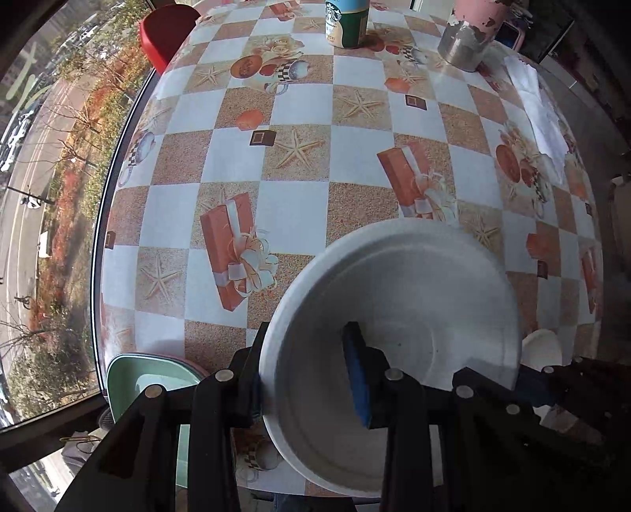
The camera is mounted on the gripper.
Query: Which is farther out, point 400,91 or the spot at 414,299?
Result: Point 400,91
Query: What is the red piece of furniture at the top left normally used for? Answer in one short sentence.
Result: It is a chair, used for sitting on.
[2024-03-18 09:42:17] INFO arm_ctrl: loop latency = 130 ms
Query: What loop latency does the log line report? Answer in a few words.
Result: 130 ms
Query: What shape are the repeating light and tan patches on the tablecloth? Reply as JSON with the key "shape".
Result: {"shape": "square"}
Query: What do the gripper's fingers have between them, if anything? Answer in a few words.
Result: The rim of the large white bowl
